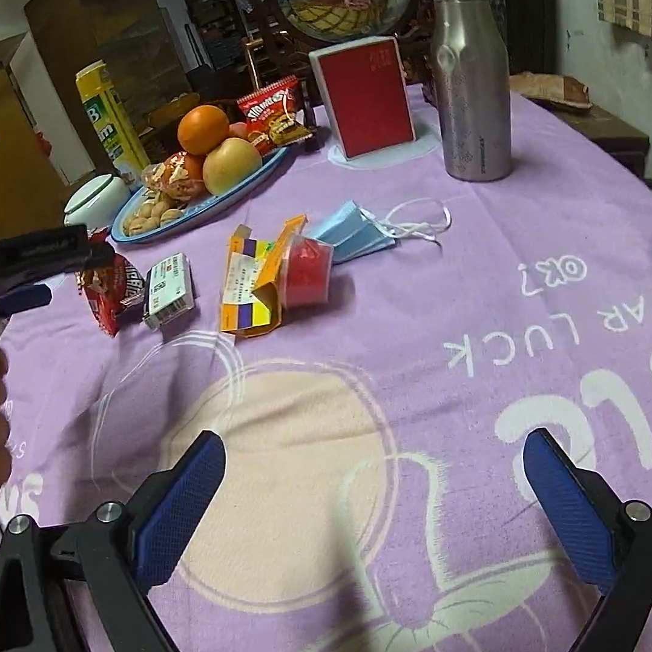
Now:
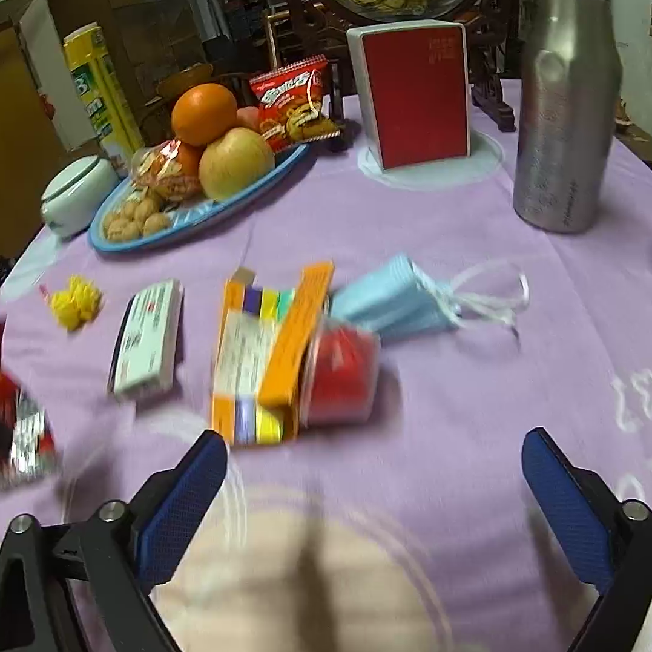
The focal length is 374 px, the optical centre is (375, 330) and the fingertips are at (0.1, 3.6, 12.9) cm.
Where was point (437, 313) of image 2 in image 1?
[379, 236]
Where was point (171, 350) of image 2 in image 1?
[190, 287]
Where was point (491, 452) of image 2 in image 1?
[421, 317]
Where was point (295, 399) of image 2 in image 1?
[277, 285]
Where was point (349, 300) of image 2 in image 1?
[314, 231]
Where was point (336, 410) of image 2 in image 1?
[305, 295]
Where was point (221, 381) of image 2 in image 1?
[228, 296]
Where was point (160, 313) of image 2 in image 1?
[178, 268]
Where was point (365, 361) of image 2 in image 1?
[323, 259]
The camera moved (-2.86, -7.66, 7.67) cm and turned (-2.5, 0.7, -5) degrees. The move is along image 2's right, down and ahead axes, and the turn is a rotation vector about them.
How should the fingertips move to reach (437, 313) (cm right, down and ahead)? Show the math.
In image 1: (379, 236)
Lens distortion: small
With the camera's turn undone = (379, 236) rotated by (2.5, -0.7, 5) degrees = (383, 219)
Disparity in y = 219 − 313 = -94 px
Pixels from centre = 219 − 330 = -111 px
Depth = (focal length × move down − pixels from centre × move ahead) / disparity = (374 × (-7.66) − (-111) × 7.67) / (-94) = (-2864.84 − (-851.37)) / (-94) = -2013.47 / (-94) = 21.4 cm
Right of the camera = (x − centre x) × depth / focal length = (437 − 375) × 21.4 / 374 = 3.5 cm
Down from the camera = (y − centre y) × depth / focal length = (313 − 330) × 21.4 / 374 = -1.0 cm
Offset = (right, down, depth) − fingertips = (3.5, -1.0, 21.4) − (0.1, 3.6, 12.9) = (3.4, -4.6, 8.5) cm
Between the fingers? no
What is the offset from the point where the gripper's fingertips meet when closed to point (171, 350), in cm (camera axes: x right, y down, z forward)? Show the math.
In image 1: (190, 287)
Lens distortion: too large to triangulate
Estimated depth ≈ 21.4 cm
Right of the camera ≈ -13.1 cm
Down from the camera ≈ 1.3 cm
Offset = (right, down, depth) − fingertips = (-13.1, 1.3, 21.4) − (0.1, 3.6, 12.9) = (-13.2, -2.3, 8.5) cm
Between the fingers? no
